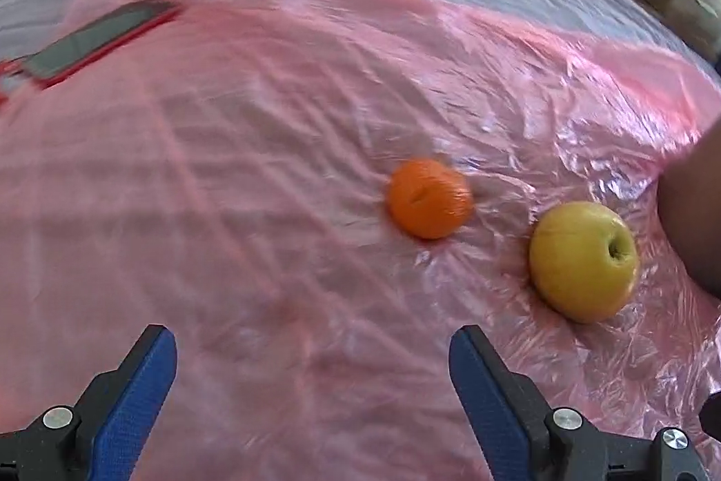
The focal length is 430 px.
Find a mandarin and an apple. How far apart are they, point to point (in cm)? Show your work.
Mandarin: at (429, 199), depth ≈ 21.1 cm
Apple: at (583, 261), depth ≈ 19.3 cm
Offset across the image ≈ 9.2 cm
Depth offset = 21.1 − 19.3 = 1.8 cm
Distance = √(offset across the image² + depth offset²) = √(9.2² + 1.8²) = 9.4 cm
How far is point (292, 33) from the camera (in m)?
0.286
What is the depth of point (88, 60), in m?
0.308
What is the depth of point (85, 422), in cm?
6.8
